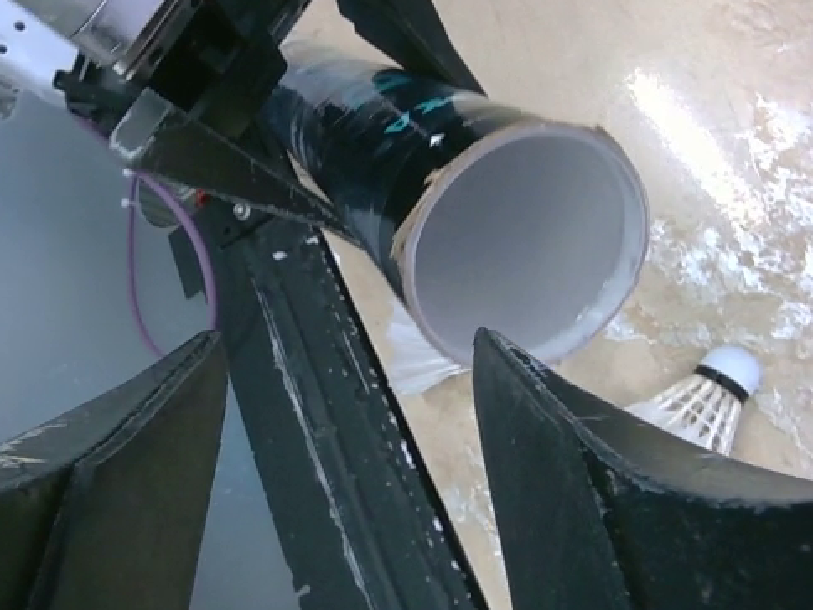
The distance separating the white shuttlecock @ (699, 409) from the fingertips is 23.1 cm.
